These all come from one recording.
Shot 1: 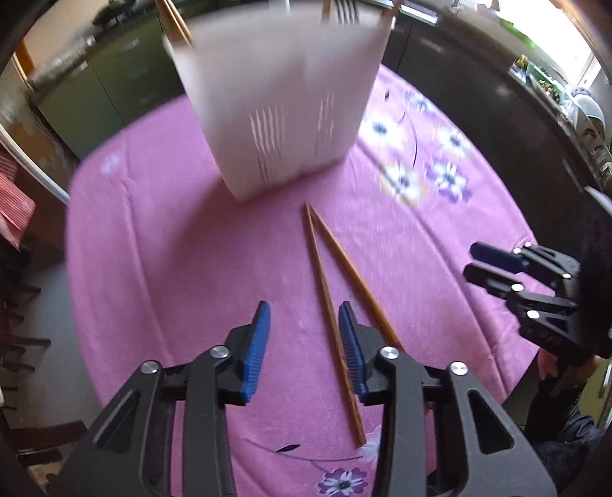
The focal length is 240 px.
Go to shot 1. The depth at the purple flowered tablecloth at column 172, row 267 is 0.195m.
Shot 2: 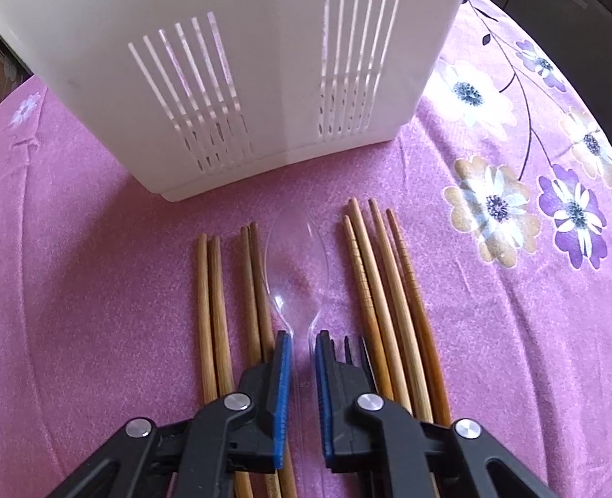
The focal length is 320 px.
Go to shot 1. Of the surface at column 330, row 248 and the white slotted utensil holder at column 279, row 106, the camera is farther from the surface at column 330, row 248.
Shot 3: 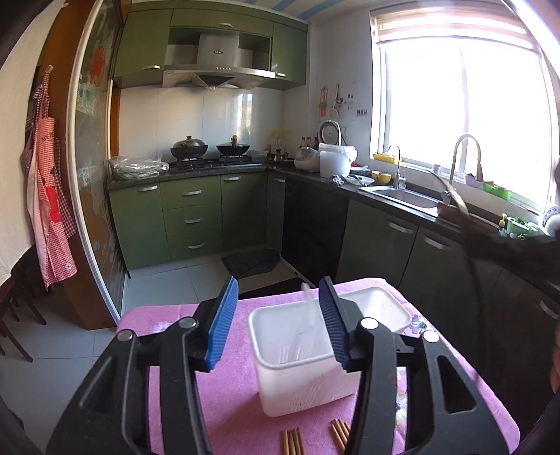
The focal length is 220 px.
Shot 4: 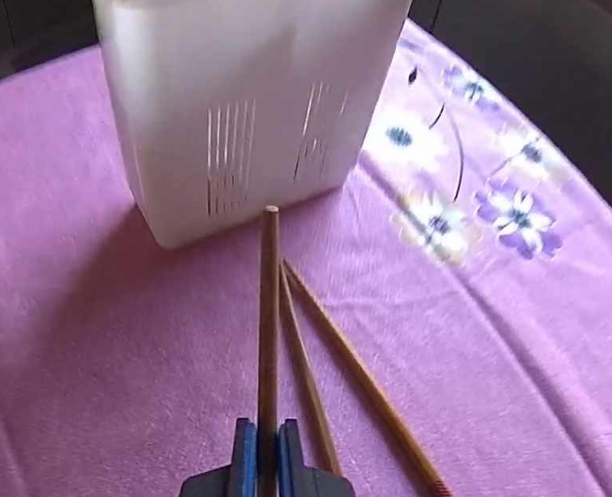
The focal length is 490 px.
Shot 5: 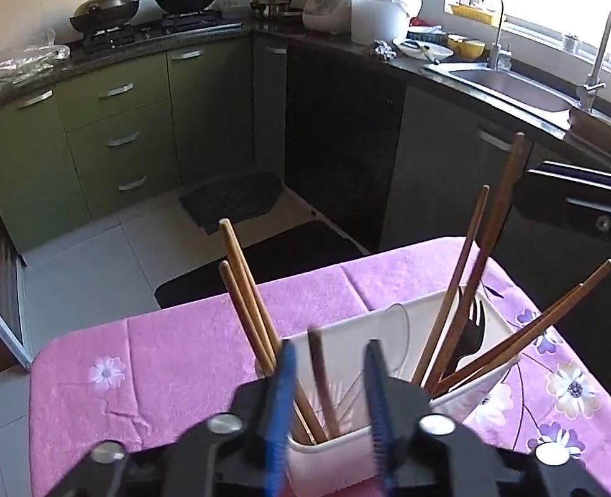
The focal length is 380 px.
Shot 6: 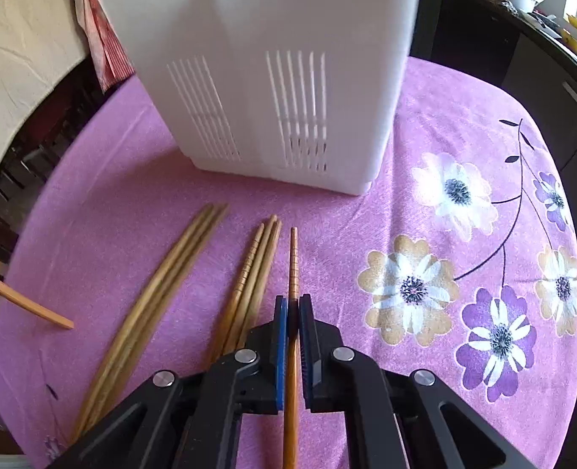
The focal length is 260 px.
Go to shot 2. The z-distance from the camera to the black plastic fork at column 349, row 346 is 0.132m.
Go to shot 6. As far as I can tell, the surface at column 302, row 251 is 0.152m from the camera.
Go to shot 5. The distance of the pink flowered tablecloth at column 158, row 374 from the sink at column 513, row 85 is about 1.278m.
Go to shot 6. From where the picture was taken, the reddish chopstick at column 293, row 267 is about 0.145m away.
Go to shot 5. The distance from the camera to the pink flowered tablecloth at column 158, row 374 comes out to 0.348m.
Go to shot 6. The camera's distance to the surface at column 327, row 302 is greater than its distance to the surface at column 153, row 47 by 0.049m.
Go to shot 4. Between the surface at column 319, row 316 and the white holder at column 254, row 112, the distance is 0.113m.
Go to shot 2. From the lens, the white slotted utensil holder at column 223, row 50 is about 0.075m away.
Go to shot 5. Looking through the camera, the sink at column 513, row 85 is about 1.052m away.
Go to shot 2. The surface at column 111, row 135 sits 0.090m from the camera.
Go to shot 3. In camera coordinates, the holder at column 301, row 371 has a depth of 0.136m.
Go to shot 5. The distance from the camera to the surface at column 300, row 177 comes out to 1.684m.
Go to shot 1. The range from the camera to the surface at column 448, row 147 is 0.263m.
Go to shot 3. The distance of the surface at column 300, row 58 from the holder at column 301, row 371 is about 2.342m.
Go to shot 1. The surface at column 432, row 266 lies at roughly 0.206m from the camera.
